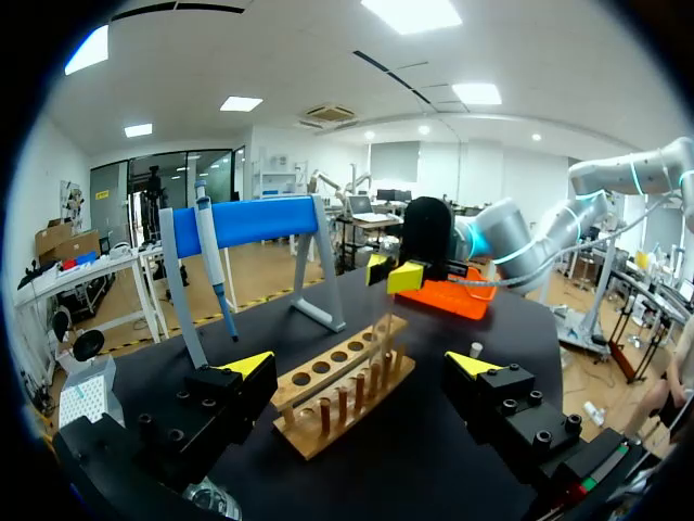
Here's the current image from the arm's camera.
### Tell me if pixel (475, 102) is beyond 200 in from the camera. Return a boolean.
false

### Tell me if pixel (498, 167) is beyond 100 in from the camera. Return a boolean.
true

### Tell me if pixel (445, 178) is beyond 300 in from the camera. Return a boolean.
false

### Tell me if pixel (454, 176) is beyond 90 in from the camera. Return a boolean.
true

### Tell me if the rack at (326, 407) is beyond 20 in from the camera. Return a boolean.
false

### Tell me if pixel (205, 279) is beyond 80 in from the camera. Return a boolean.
true

